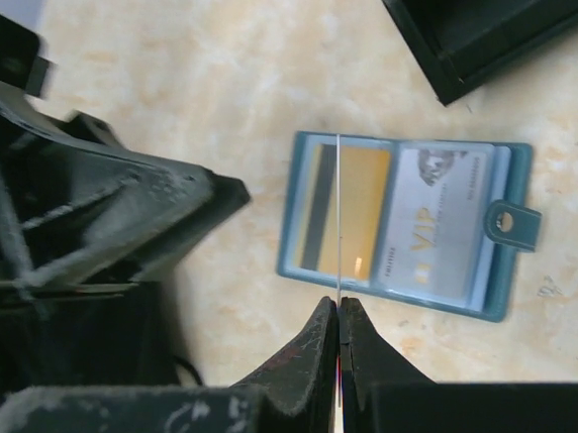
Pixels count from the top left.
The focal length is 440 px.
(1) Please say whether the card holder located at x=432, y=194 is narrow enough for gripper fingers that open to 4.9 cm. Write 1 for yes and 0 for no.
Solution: 0
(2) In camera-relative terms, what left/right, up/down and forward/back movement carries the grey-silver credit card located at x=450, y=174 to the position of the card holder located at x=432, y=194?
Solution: 0.9 cm to the left, then 1.1 cm down, then 0.4 cm forward
